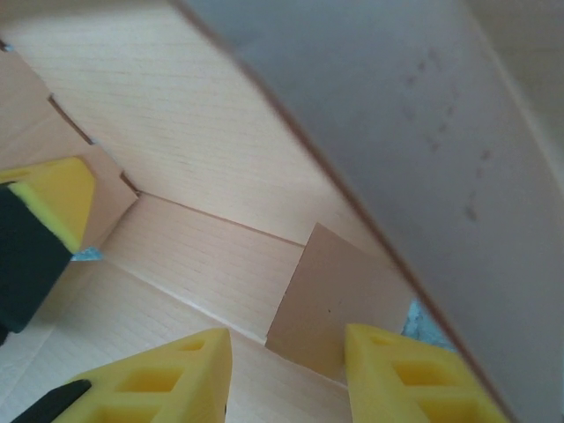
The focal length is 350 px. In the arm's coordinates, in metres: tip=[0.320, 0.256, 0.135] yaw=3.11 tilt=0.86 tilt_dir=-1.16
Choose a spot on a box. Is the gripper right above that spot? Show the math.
Box: at (232, 218)
Going straight down, the gripper lands at: (287, 342)
Offset right in the picture ~ -0.035 m
Offset up in the picture ~ 0.047 m
Picture right, in the arm's axes = (cos(yaw), sin(yaw)) = (cos(3.11), sin(3.11)) = (-1.000, 0.032)
Picture up, in the arm's axes = (-sin(yaw), cos(yaw)) = (-0.032, -1.000)
Move = offset right * picture right + offset up * picture up = -0.035 * (-1.000, 0.032) + 0.047 * (-0.032, -1.000) = (0.033, -0.048) m
Target = tip + move = (0.320, 0.256) + (0.033, -0.048) = (0.353, 0.208) m
Distance to move = sqrt(0.033**2 + (-0.048)**2) = 0.058 m
Lined up (within 0.02 m)? 0.058 >= 0.02, so no
